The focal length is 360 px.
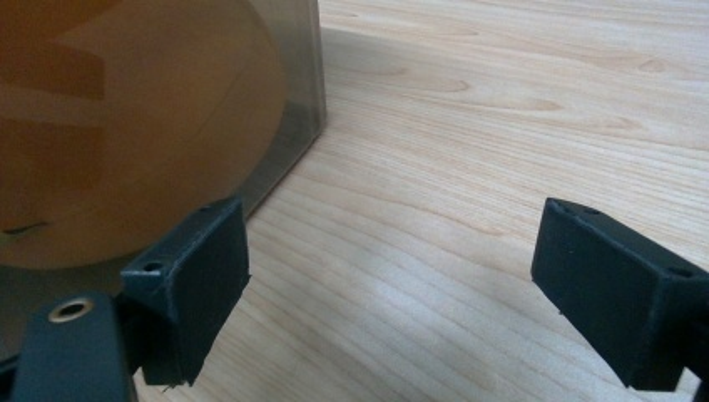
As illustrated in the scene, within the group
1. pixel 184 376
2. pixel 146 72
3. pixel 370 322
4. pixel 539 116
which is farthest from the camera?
pixel 539 116

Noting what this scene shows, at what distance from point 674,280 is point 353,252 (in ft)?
0.35

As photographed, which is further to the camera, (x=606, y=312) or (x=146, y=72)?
(x=146, y=72)

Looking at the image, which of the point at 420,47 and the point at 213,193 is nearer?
the point at 213,193

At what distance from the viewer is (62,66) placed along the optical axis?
86 mm

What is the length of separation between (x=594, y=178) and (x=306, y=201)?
13.1cm

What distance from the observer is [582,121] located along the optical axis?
0.19 m

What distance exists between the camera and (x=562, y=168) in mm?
168

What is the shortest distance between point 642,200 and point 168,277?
0.586ft

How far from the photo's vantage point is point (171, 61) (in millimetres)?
107

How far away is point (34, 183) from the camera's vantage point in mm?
91

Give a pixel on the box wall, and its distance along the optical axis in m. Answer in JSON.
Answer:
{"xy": [301, 76], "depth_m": 0.167}

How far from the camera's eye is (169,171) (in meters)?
0.12

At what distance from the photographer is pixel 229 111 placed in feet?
0.43

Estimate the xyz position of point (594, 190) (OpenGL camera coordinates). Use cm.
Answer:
(10.5, 0.5, -15.8)

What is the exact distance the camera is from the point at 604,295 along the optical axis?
73 millimetres

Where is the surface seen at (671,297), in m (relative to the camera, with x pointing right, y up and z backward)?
(0.054, -0.016, -0.061)

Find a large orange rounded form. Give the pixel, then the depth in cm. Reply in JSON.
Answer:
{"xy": [134, 126], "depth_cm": 10.5}

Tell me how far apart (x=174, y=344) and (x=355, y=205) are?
0.11 meters
